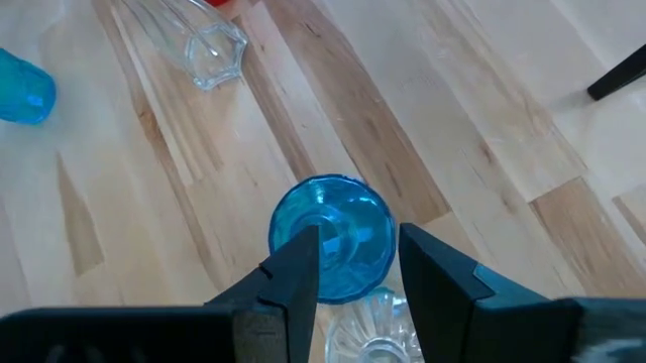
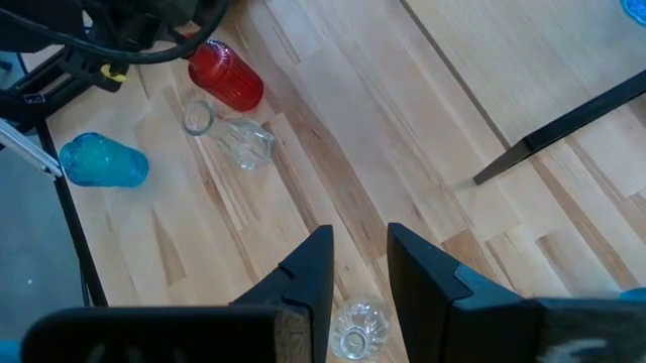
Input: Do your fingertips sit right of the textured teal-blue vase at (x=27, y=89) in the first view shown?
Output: Yes.
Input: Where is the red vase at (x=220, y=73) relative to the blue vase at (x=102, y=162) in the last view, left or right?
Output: Right.
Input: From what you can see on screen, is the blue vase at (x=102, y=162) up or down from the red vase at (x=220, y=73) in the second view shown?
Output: Down.
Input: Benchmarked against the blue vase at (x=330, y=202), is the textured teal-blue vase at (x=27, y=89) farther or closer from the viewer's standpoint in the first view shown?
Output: Farther.
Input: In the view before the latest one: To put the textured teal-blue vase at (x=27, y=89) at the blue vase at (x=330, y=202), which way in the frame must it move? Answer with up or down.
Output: Down.
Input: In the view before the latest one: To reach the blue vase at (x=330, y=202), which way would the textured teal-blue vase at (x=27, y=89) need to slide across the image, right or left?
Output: Right.
